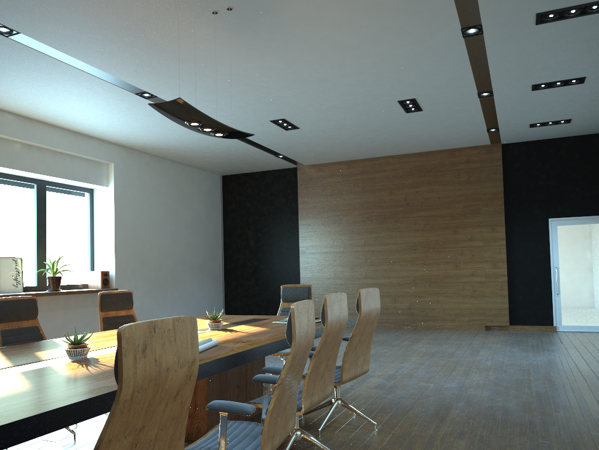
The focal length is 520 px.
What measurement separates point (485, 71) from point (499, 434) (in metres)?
4.54

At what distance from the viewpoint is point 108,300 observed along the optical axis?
5.28m

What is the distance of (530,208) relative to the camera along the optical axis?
1015cm

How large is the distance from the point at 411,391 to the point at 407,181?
6457mm

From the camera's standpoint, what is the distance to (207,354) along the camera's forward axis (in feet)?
10.0

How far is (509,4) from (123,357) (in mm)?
4874

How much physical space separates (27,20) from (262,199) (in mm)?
7816

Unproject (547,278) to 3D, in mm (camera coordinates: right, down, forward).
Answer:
(4779, 559, 9996)

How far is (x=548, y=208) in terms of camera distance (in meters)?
10.0

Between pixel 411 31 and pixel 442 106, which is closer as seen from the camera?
pixel 411 31

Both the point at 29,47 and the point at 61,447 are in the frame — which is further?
the point at 29,47

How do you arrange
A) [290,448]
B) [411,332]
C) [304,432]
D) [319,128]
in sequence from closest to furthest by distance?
[304,432] → [290,448] → [319,128] → [411,332]

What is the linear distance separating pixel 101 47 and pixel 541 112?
6606 millimetres

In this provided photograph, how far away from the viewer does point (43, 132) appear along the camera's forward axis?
26.7 feet

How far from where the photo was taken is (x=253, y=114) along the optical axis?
26.3ft

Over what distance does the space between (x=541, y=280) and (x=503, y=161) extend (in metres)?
2.46

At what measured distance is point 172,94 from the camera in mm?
7019

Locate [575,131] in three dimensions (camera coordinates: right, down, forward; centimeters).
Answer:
(510, -216, 957)

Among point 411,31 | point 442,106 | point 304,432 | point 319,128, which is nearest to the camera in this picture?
point 304,432

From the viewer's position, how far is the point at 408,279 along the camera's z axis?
10945 millimetres

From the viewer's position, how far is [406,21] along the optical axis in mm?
5131

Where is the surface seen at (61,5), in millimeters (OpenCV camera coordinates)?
(-2145, -2186, 4662)

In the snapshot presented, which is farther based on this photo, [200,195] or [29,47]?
[200,195]
